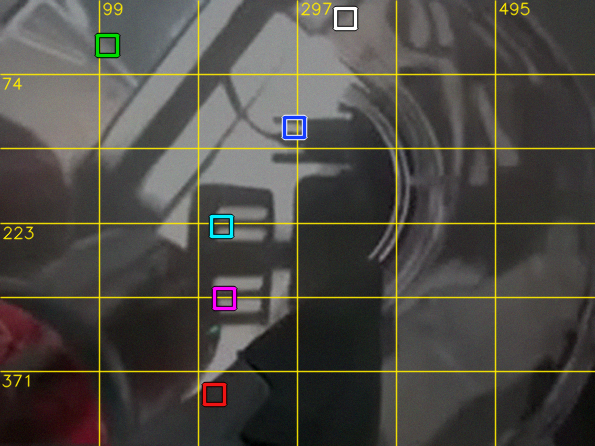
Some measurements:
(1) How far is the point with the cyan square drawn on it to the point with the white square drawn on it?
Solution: It's about 0.054 metres.
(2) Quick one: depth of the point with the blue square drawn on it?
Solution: Close to 0.179 metres.
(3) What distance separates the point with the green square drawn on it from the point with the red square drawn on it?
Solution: It comes to 0.131 metres.
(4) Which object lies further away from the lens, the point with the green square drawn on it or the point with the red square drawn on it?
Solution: the point with the green square drawn on it
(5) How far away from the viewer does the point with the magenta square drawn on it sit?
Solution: It's 0.184 metres away.
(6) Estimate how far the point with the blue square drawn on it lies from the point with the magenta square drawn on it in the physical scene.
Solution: That's roughly 0.041 metres.
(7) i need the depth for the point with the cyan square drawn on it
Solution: Close to 0.183 metres.
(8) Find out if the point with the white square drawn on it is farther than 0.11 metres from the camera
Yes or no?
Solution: yes
